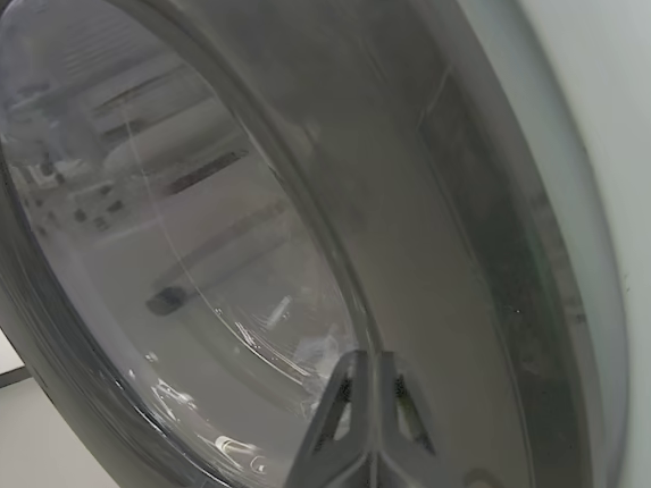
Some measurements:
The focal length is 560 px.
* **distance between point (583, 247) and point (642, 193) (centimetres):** 1.5
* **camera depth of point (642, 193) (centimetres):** 10.4
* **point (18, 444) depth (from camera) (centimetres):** 114.2
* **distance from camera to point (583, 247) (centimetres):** 10.9
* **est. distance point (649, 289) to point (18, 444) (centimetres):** 130.1
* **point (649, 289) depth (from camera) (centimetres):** 11.1
